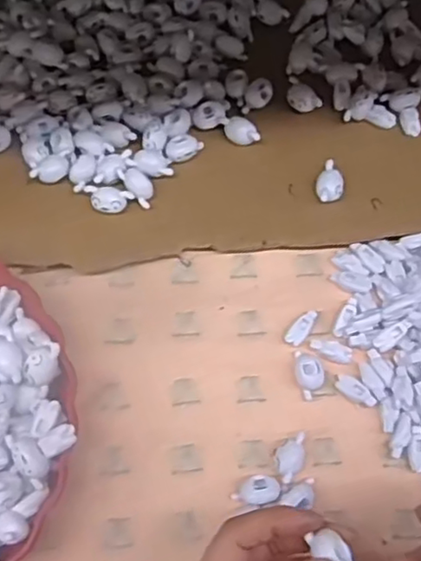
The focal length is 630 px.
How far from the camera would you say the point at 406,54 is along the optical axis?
50.4 cm

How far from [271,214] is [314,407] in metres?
0.140

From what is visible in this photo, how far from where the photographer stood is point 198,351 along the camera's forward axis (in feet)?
1.366

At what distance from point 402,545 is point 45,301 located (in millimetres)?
281

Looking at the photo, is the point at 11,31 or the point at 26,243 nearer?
the point at 26,243

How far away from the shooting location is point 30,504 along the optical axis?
332 millimetres

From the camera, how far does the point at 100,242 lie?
439 mm

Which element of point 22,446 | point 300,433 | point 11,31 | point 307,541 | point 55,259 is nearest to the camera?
point 307,541

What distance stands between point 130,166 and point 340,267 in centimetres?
16.4

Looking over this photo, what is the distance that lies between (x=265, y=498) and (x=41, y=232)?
238 mm

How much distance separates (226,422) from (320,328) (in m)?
0.092

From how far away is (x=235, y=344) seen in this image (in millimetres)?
421

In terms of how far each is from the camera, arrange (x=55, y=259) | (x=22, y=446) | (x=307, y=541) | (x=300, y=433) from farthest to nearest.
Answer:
(x=55, y=259) → (x=300, y=433) → (x=22, y=446) → (x=307, y=541)

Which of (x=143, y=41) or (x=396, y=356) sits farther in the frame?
(x=143, y=41)

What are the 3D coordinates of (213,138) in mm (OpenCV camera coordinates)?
(3, -103, 478)

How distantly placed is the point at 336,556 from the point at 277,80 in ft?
1.168

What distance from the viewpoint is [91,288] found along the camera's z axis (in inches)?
17.45

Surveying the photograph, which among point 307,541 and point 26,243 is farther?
point 26,243

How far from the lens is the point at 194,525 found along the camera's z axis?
36.7 centimetres

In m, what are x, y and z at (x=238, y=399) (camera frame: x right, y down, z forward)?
(0.018, 0.078, 0.402)

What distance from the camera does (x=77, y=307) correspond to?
436 mm

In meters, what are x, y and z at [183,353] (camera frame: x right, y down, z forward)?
(-0.018, 0.050, 0.416)

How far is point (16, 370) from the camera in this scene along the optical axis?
35.2 centimetres
